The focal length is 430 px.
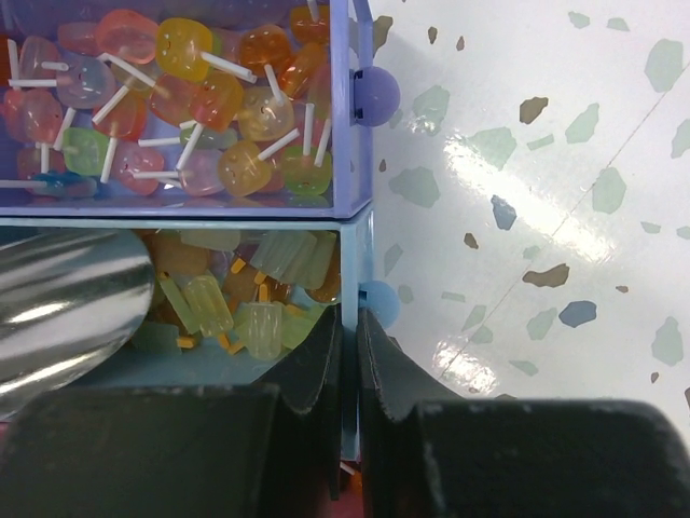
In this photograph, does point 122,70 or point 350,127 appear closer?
point 350,127

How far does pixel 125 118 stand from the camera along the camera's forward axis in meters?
0.171

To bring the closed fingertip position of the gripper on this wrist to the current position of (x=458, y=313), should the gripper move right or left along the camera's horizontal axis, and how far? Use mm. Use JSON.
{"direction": "right", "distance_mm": 49}

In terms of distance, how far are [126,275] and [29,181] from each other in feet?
0.193

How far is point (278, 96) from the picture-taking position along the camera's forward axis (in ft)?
0.517

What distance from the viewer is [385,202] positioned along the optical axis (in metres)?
0.186

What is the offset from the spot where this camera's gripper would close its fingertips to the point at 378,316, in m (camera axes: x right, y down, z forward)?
(0.011, 0.001, 0.009)

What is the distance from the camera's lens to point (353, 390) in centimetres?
11.9

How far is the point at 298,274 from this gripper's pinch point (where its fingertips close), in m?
0.035

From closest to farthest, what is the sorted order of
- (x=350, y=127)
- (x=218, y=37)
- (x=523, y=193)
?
(x=350, y=127), (x=218, y=37), (x=523, y=193)

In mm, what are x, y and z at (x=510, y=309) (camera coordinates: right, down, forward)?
(71, 20, 190)

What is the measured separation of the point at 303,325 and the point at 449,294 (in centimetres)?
6.7

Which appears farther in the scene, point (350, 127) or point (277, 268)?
point (277, 268)

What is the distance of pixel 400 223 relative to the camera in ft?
0.616

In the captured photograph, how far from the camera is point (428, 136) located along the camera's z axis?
0.178m

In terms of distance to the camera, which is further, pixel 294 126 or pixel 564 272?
pixel 564 272

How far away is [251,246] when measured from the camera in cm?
17.6

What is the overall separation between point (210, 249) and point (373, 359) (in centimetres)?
11.2

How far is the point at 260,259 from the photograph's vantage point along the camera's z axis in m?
0.173

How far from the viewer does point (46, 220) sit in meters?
0.121

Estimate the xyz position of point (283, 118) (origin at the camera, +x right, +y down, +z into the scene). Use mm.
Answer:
(-27, -56, 160)

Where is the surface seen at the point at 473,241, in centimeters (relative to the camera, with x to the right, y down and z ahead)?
(5.3, -1.1, 18.5)

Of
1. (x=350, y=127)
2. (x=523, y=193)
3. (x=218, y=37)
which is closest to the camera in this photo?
(x=350, y=127)

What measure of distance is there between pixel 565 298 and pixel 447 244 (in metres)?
0.057

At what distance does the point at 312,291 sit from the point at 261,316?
2.6 centimetres

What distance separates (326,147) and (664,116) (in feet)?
0.437

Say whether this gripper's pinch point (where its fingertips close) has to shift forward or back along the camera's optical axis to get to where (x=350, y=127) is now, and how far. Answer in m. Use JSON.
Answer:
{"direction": "back", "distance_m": 0.040}
